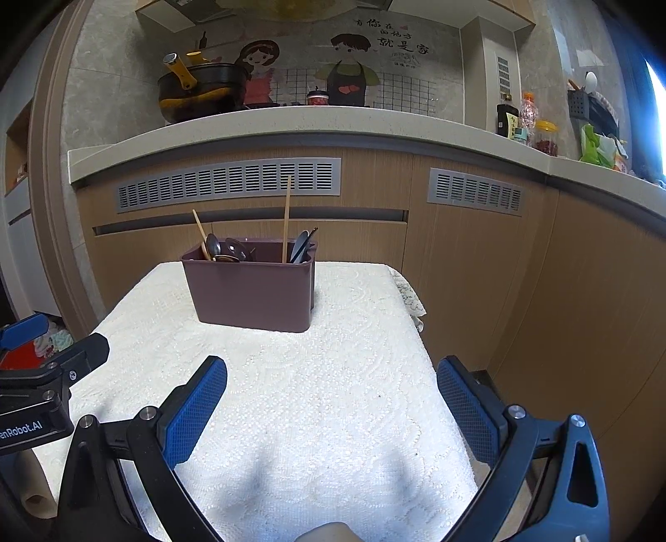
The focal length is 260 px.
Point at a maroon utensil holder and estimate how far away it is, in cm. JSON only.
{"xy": [269, 294], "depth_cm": 32.2}
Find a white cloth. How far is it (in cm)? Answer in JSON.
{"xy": [331, 422], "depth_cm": 22.5}
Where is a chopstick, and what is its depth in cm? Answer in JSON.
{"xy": [285, 245], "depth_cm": 35.7}
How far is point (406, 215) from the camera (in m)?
0.536
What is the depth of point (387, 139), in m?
0.457
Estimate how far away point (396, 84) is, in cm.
81.9
